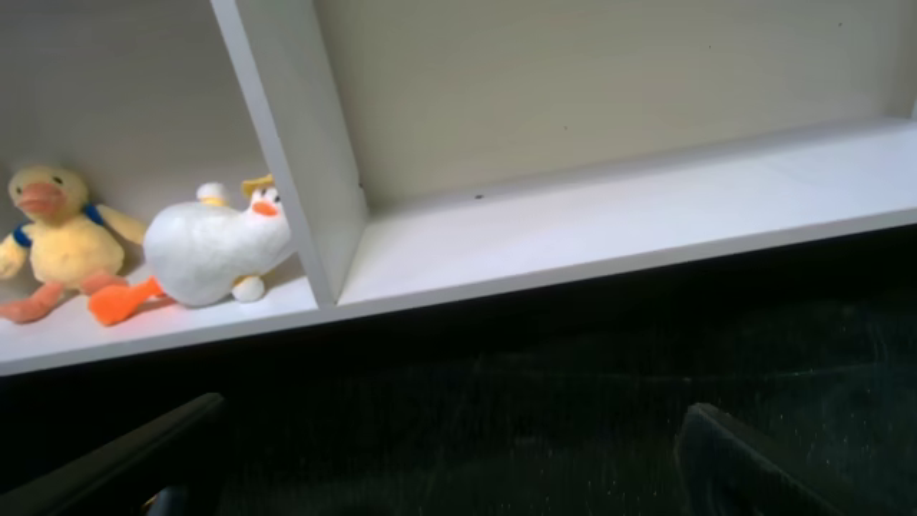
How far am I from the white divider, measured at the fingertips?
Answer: 24.2cm
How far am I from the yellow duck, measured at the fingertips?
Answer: 44.2cm
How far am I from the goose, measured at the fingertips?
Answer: 27.7cm
